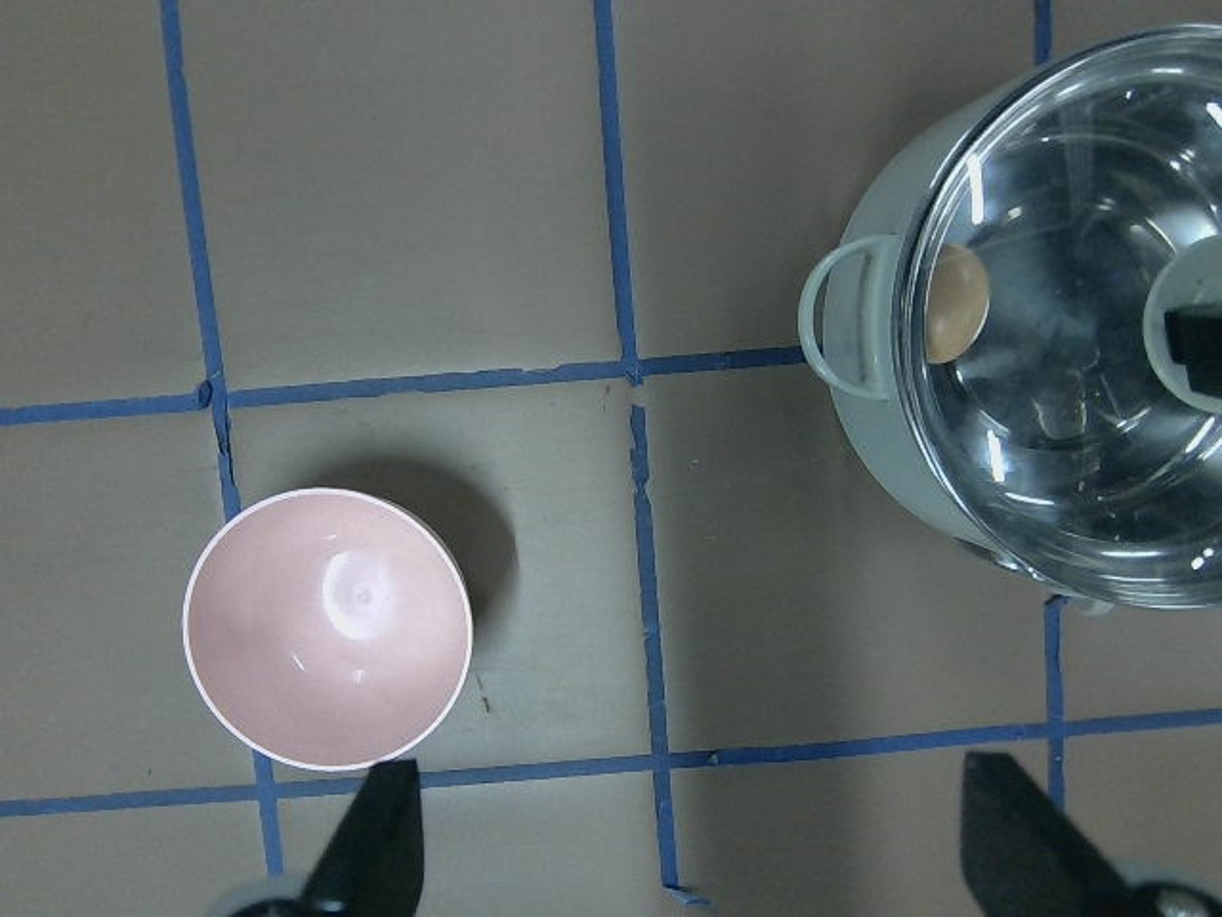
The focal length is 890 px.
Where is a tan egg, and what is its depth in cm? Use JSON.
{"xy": [957, 304], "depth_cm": 43.5}
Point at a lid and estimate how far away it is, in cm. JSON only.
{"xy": [1058, 342], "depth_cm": 47.7}
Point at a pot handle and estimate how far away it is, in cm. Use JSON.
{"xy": [881, 249], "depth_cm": 38.7}
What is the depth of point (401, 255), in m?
0.50
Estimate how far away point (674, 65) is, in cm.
49.2
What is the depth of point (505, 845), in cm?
54.4
